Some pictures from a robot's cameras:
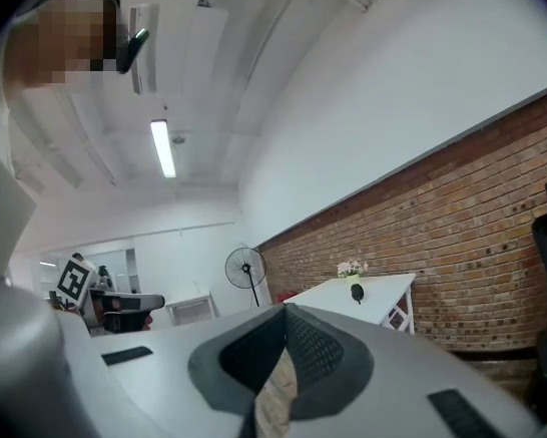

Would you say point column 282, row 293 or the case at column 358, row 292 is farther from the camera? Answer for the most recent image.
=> Of point column 282, row 293 and the case at column 358, row 292, the camera is farther from point column 282, row 293.
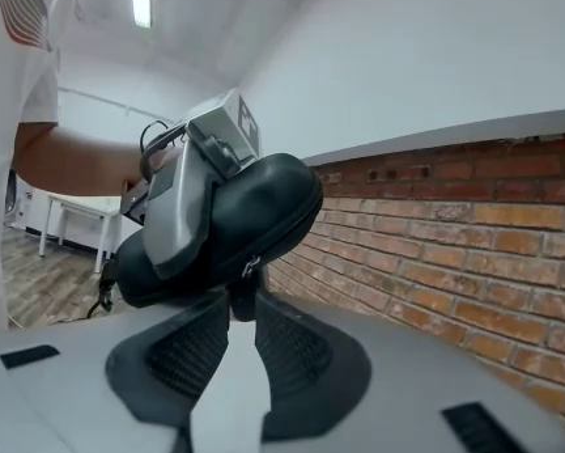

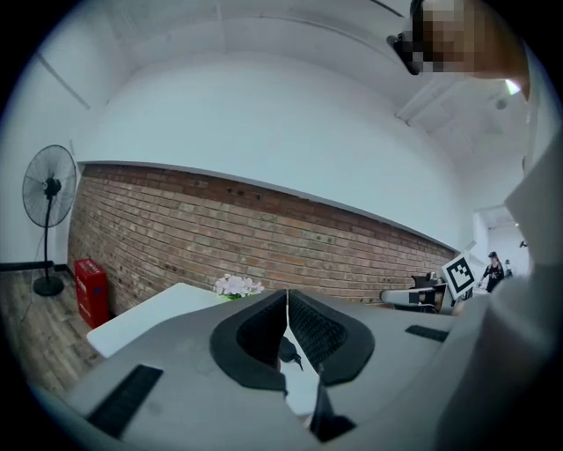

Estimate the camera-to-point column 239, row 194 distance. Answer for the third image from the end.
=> Measured from the camera, point column 239, row 194 is 3.69 m away.
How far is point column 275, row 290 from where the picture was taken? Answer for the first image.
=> The distance from the camera to point column 275, row 290 is 2.83 m.
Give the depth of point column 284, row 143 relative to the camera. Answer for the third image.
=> The estimated depth of point column 284, row 143 from the camera is 0.76 m.
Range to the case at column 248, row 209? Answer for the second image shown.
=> Relative to the camera, the case at column 248, row 209 sits at a depth of 0.10 m.
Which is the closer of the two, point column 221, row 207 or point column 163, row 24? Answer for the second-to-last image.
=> Between point column 221, row 207 and point column 163, row 24, the lens is nearest to point column 221, row 207.
